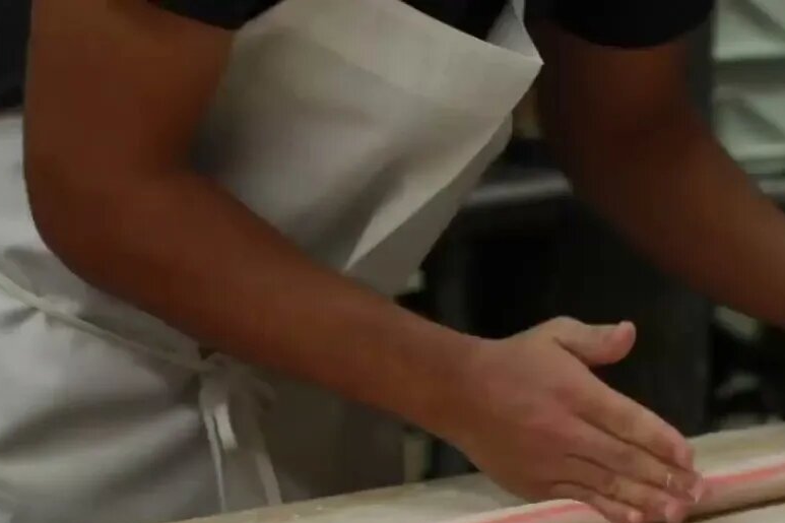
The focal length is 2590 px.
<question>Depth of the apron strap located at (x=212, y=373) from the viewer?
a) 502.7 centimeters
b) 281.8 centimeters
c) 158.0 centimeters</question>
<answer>c</answer>
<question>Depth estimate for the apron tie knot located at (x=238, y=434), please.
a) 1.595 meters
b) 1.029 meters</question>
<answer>a</answer>
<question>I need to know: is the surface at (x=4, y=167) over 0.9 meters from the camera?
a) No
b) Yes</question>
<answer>b</answer>
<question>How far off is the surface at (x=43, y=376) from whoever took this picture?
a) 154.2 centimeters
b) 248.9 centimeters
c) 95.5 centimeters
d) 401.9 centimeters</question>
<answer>a</answer>
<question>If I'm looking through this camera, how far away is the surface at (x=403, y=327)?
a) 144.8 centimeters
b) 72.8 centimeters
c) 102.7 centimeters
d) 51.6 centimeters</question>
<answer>a</answer>
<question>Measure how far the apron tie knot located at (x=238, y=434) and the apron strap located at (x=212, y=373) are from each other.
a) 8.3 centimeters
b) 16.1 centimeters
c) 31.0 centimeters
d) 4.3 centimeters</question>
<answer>d</answer>
